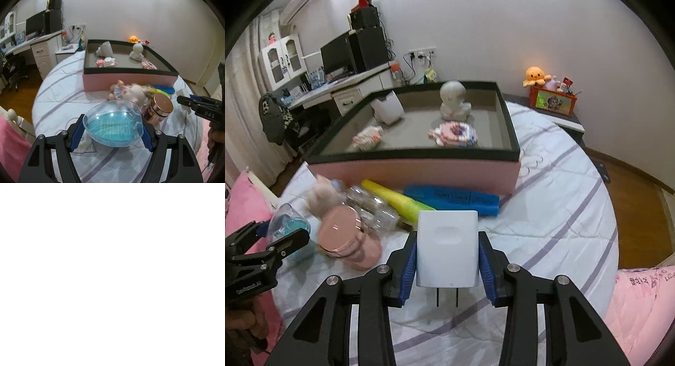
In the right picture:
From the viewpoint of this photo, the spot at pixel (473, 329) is 0.102 m away.
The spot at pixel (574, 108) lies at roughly 0.981 m from the camera.
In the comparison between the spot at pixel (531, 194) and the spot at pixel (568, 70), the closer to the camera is the spot at pixel (531, 194).
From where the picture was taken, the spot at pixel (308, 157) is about 0.183 m away.
